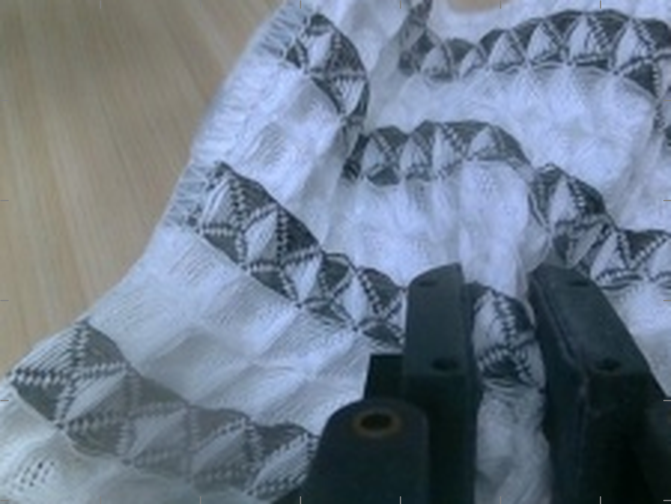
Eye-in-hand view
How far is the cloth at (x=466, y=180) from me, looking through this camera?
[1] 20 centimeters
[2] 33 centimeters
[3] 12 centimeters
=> 3
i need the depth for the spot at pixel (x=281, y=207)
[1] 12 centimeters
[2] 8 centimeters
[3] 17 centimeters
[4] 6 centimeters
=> 1
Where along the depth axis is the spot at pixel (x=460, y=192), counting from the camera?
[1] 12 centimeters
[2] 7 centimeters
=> 1
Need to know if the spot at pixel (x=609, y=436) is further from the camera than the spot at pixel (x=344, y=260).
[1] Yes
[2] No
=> 2
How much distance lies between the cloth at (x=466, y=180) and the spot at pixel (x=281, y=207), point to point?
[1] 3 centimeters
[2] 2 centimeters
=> 1
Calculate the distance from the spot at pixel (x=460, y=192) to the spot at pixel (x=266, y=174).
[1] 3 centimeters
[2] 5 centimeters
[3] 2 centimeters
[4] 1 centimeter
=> 1
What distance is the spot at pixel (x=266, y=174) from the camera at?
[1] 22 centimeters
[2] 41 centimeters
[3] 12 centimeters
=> 3
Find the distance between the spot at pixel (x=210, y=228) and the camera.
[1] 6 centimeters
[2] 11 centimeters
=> 2
